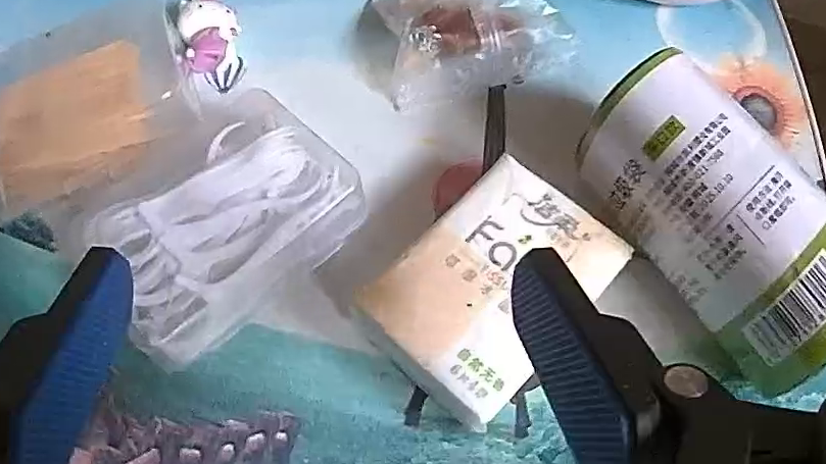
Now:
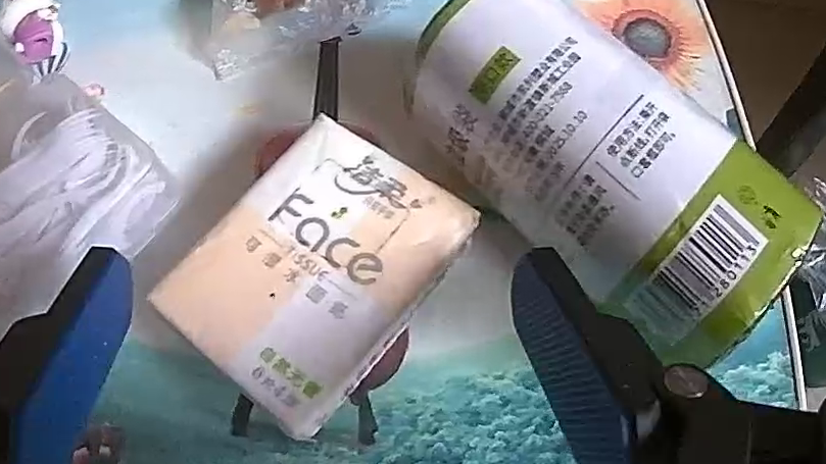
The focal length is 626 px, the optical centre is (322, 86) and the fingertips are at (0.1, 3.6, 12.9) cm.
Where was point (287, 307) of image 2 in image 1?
[481, 315]
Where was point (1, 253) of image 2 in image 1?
[192, 249]
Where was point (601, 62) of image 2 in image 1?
[745, 137]
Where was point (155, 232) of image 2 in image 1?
[342, 243]
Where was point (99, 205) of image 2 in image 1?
[301, 215]
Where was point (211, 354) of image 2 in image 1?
[415, 352]
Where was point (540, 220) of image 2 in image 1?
[683, 258]
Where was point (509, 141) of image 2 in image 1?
[671, 192]
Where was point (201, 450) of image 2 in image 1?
[376, 438]
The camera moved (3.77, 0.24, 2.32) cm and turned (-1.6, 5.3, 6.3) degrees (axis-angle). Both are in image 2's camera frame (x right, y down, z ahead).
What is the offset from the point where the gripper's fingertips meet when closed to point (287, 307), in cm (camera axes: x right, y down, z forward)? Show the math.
Match in image 1: (481, 315)
Lens distortion: too large to triangulate
Depth ≈ 12.1 cm
Right of the camera ≈ -0.7 cm
Down from the camera ≈ 4.5 cm
From the fingertips = (right, down, depth) − fingertips = (-0.7, 4.5, 12.1) − (0.1, 3.6, 12.9) = (-0.8, 0.9, -0.8) cm
Would the fingertips close on that exact spot? yes
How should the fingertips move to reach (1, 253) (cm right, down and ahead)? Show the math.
Match in image 1: (192, 249)
Lens distortion: too large to triangulate
Depth ≈ 14.0 cm
Right of the camera ≈ -8.1 cm
Down from the camera ≈ 4.2 cm
From the fingertips = (right, down, depth) − fingertips = (-8.1, 4.2, 14.0) − (0.1, 3.6, 12.9) = (-8.2, 0.6, 1.1) cm
Would the fingertips close on that exact spot? no
